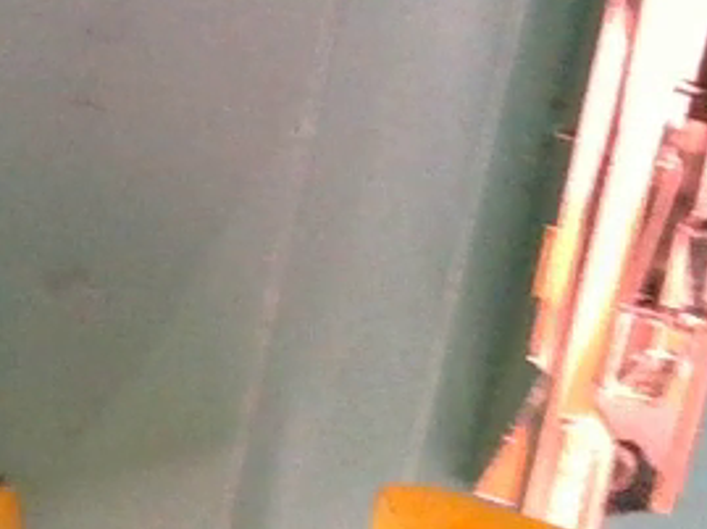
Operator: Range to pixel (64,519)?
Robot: 97 millimeters
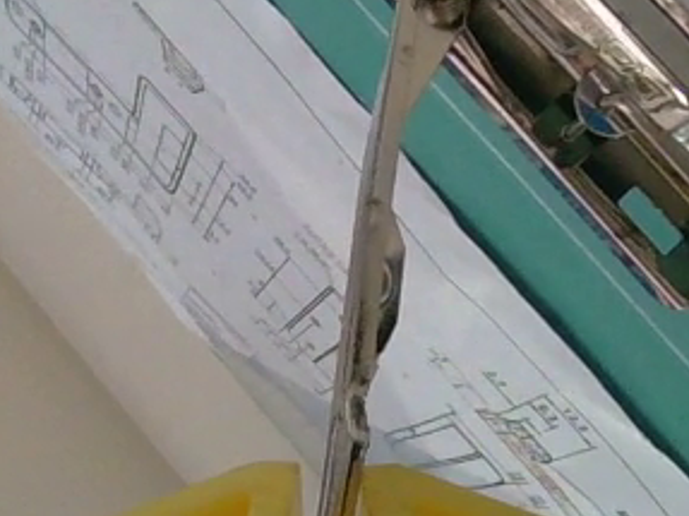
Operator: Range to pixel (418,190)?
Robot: 166 millimeters
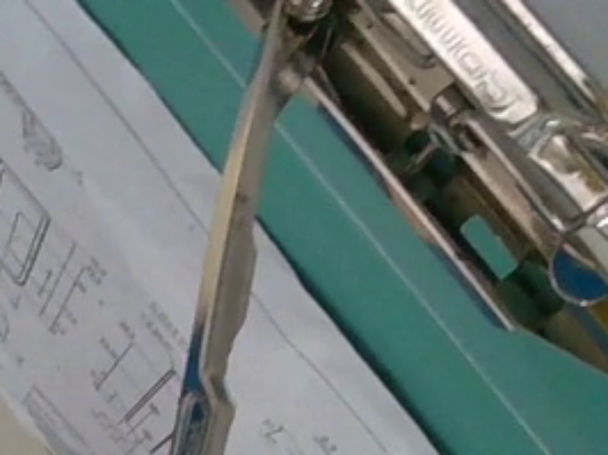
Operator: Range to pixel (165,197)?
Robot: 178 millimeters
